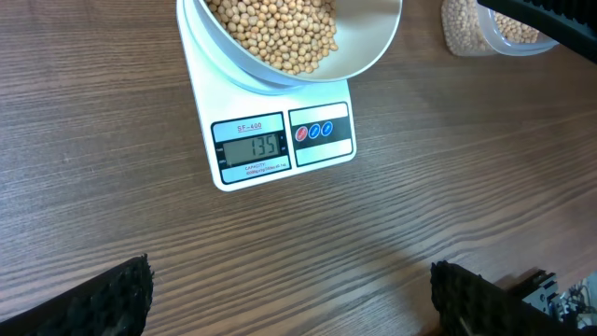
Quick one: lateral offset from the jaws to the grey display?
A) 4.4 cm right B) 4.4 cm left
B
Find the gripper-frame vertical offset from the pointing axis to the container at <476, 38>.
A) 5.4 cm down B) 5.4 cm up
B
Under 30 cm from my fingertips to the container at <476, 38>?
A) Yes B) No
B
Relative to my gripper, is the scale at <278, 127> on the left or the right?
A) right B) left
B
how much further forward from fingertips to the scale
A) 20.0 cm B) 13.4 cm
A
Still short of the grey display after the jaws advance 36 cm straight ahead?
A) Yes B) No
B
